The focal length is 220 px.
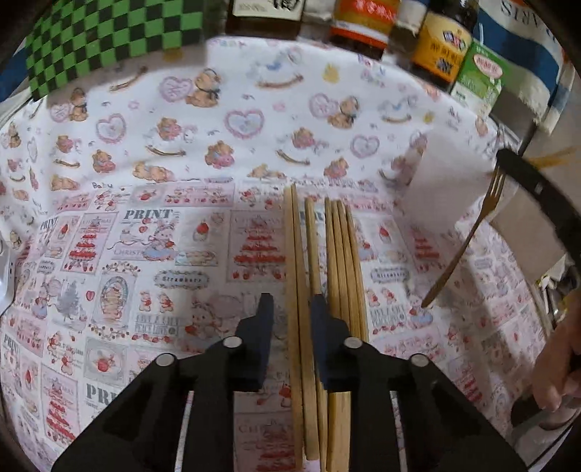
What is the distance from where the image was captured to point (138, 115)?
5.57 inches

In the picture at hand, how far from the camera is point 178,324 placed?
0.133 metres

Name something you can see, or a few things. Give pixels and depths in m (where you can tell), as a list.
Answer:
- translucent cup (439, 189): 0.195 m
- gold fork (468, 236)
- loose chopsticks (337, 254): 0.187 m

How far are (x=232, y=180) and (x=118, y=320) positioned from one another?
0.577 ft

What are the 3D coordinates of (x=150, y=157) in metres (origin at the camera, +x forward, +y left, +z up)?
(0.184, 0.141, 0.086)

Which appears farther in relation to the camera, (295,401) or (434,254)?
(434,254)

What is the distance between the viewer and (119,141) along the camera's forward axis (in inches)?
6.06

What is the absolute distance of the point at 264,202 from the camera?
0.705 ft

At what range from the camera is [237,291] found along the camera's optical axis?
156 mm

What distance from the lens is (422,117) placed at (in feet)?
0.630

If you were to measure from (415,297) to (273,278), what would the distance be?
12.9cm

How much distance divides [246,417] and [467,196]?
0.274m

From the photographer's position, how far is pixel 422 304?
0.563 ft

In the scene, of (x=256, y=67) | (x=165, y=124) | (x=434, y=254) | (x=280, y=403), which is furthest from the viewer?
(x=434, y=254)

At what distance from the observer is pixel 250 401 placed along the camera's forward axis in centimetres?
11.1

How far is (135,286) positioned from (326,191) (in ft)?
0.686

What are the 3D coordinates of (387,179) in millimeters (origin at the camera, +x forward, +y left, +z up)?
(273, -133, 86)

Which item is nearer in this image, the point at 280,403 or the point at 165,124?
the point at 280,403
